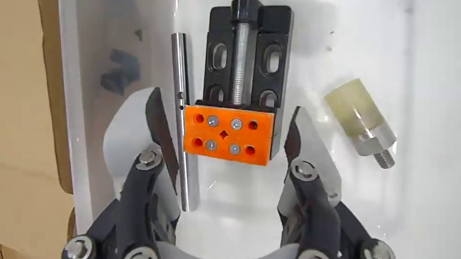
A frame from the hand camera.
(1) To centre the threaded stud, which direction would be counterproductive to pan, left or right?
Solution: Left.
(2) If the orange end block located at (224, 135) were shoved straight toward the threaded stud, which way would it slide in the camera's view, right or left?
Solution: Right.
